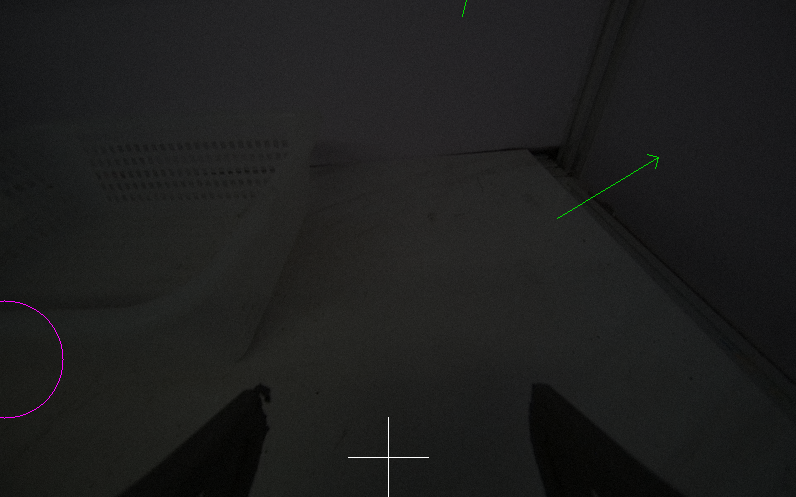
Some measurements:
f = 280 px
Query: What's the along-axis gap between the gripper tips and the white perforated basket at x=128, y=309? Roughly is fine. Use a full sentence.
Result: Depth-wise, along the approach, the white perforated basket at x=128, y=309 lies in front of the fingers by 31 millimeters.
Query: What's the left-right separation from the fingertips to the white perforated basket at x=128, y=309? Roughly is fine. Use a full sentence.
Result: Relative to the jaws, the side-to-side position of the white perforated basket at x=128, y=309 is 113 millimeters to the left.
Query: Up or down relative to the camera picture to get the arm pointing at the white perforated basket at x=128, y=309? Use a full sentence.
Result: From the wrist cam's viewpoint, getting the tool on the white perforated basket at x=128, y=309 means going up.
